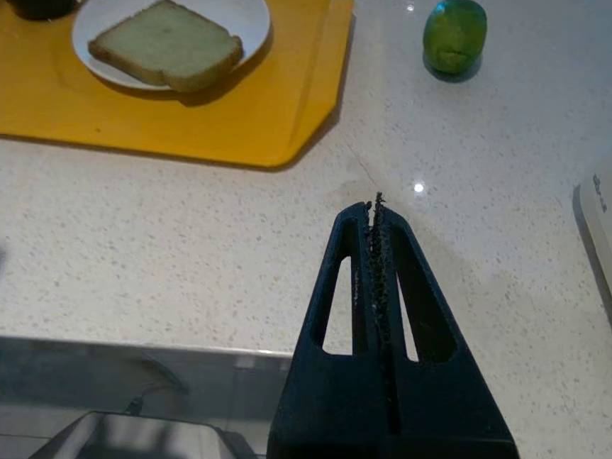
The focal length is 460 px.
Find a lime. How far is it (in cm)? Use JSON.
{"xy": [453, 34], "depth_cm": 43.7}
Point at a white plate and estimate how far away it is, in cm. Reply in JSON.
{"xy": [238, 8], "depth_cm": 49.9}
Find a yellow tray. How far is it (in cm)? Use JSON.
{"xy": [81, 114], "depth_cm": 43.5}
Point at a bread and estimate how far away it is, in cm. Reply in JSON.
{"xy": [167, 42], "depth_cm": 44.6}
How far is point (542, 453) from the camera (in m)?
0.30
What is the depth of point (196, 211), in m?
0.39
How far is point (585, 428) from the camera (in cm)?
31.0
